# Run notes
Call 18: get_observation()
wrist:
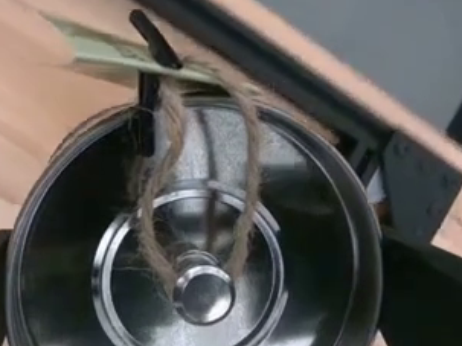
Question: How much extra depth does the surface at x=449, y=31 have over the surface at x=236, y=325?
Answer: Approximately 130.5 cm

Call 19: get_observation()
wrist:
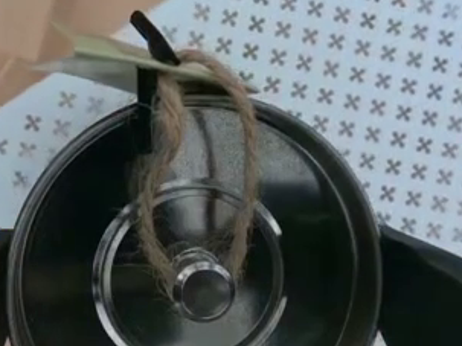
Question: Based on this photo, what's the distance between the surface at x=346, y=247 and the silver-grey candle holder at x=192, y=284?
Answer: Approximately 3.4 cm

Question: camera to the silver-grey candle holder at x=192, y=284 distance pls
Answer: Approximately 8.7 cm

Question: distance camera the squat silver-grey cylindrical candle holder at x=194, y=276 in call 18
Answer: Approximately 9.1 cm

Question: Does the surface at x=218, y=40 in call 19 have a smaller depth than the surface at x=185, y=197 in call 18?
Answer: No

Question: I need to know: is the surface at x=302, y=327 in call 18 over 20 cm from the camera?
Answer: No

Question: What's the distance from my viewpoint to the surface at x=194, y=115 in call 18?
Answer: Approximately 9.8 cm

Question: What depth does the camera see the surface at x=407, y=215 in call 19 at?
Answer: Approximately 22.1 cm

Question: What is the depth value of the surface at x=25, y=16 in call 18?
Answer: Approximately 25.8 cm

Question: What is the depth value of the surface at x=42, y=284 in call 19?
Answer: Approximately 9.0 cm

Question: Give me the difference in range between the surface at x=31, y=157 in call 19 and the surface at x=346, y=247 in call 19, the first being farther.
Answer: Approximately 8.0 cm

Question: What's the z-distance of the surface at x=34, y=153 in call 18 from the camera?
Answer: Approximately 26.7 cm

